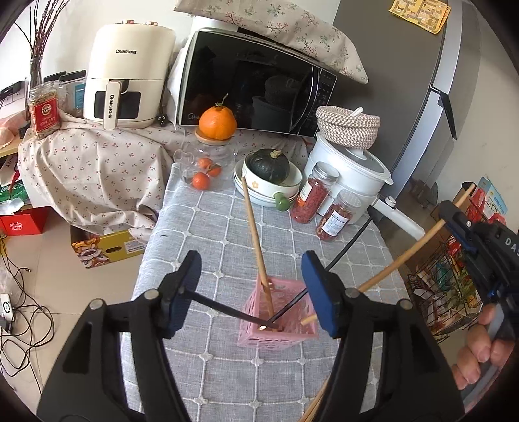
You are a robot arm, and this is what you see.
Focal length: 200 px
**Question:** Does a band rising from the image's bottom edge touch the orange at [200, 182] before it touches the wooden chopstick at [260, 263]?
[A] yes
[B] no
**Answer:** B

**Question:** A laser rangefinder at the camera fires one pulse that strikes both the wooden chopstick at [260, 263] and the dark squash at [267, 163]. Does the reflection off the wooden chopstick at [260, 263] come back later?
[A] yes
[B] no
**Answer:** B

